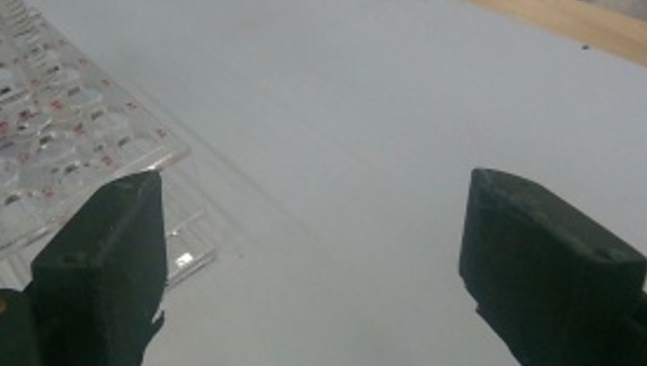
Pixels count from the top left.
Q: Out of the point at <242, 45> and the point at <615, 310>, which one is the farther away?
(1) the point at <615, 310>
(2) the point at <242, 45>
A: (2) the point at <242, 45>
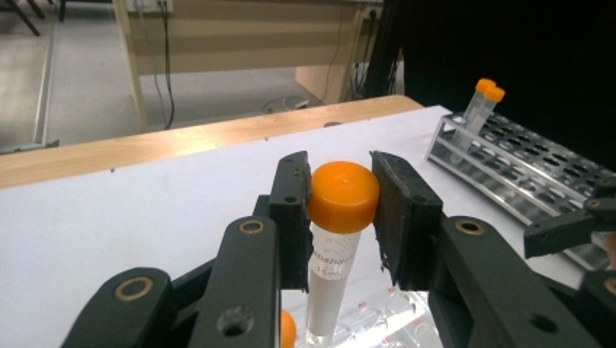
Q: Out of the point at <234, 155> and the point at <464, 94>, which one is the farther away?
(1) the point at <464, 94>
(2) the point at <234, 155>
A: (1) the point at <464, 94>
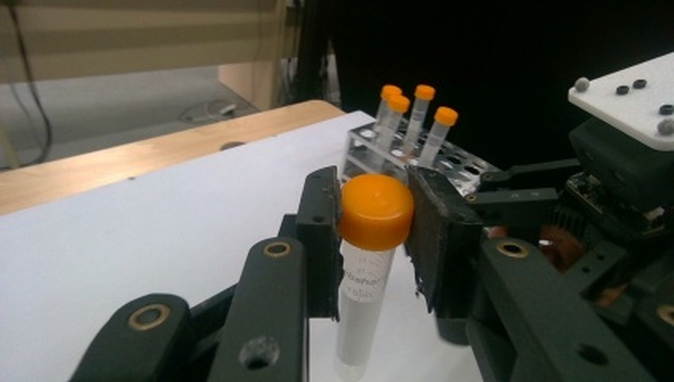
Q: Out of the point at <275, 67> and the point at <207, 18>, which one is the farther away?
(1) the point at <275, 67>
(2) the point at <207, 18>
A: (1) the point at <275, 67>
